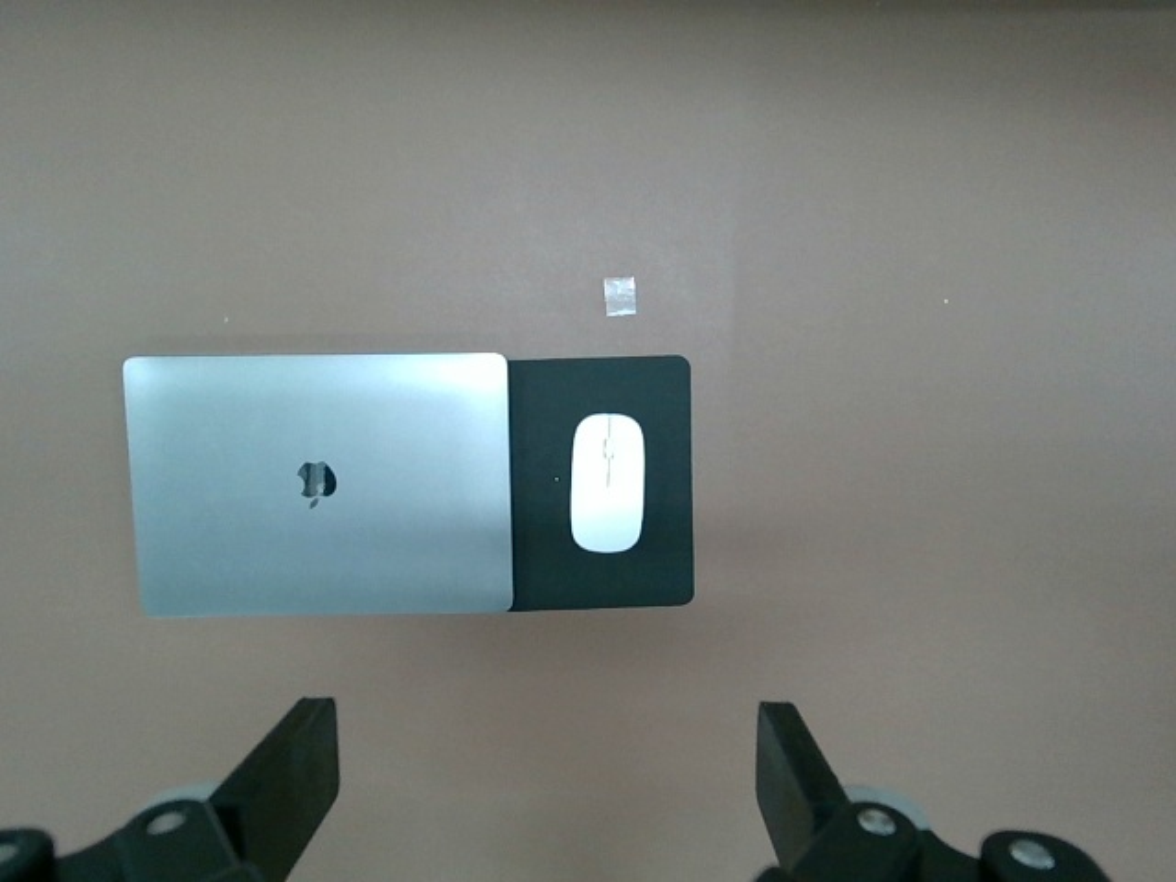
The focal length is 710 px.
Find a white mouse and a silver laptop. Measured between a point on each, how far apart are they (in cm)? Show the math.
White mouse: pixel (610, 441), depth ≈ 57.9 cm
Silver laptop: pixel (307, 486), depth ≈ 56.6 cm
Difference in the image plane ≈ 24.4 cm
Depth difference = 57.9 - 56.6 = 1.3 cm
Straight-line distance = √(difference in the image plane² + depth difference²) = √(24.4² + 1.3²) = 24.4 cm
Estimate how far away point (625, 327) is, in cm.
57.4
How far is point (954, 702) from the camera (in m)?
0.610
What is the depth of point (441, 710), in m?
0.599
